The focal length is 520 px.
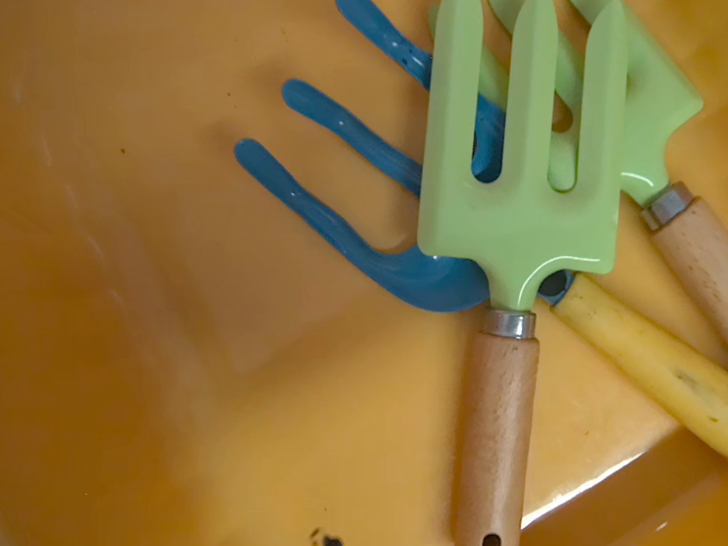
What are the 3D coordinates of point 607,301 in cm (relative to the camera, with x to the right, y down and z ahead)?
(8.7, 0.9, 17.3)

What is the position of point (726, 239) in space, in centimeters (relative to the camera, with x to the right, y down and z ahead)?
(12.9, -1.1, 16.4)

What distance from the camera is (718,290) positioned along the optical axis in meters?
0.166

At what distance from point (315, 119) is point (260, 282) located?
58mm

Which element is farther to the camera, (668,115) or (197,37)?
(197,37)

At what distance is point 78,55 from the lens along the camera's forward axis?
0.210 metres

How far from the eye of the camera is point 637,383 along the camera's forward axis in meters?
0.175

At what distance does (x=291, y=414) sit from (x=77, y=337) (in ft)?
0.225

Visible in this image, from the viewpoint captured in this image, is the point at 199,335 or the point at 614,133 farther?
the point at 199,335

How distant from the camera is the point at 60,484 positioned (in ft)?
0.488

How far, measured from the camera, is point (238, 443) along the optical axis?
0.653 ft

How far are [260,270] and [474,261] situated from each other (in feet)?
0.254

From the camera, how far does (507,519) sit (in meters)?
0.169

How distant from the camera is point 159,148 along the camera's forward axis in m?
0.206

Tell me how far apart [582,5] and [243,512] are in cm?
21.4

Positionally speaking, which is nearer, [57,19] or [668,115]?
[668,115]

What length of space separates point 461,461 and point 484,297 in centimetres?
5.9

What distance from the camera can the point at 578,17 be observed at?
0.190m

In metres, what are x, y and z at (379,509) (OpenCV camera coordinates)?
(0.007, 0.082, 0.193)

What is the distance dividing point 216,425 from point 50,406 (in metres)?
0.054

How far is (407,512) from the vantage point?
0.630ft
